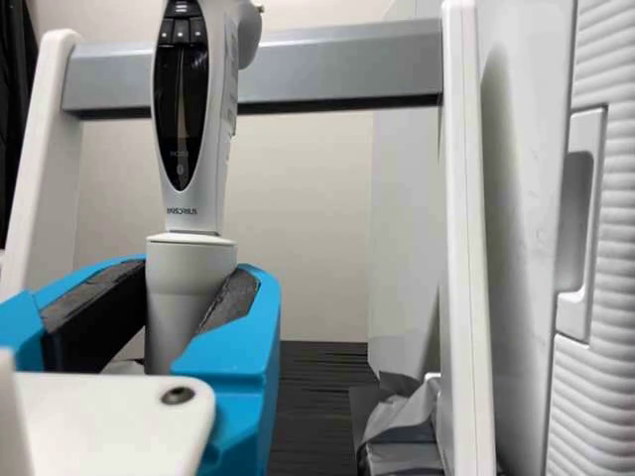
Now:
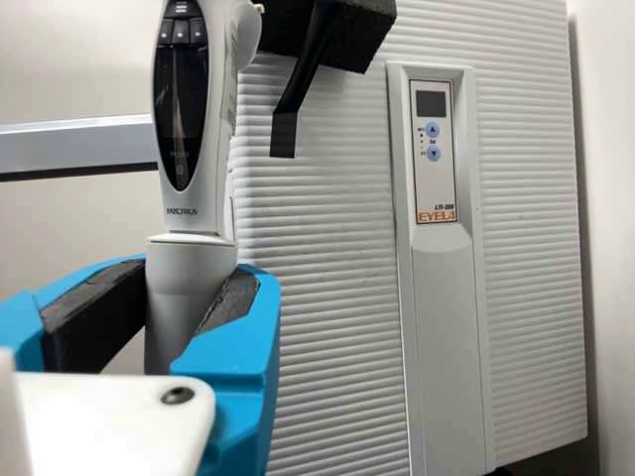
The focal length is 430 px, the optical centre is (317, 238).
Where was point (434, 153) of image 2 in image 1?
out of view
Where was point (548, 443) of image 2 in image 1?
out of view
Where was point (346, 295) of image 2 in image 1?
out of view
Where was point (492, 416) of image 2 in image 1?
out of view
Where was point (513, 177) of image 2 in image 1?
out of view
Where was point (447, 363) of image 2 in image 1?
out of view
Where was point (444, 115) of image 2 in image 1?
out of view
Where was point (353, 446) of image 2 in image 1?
out of view
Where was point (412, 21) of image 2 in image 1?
out of view
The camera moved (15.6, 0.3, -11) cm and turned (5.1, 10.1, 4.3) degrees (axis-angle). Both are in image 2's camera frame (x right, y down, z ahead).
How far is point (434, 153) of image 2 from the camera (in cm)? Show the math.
Same point in image 1: out of view, so can't triangulate
Estimated depth ≈ 37.8 cm
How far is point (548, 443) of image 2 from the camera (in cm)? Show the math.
Same point in image 1: out of view, so can't triangulate
Estimated depth ≈ 41.1 cm
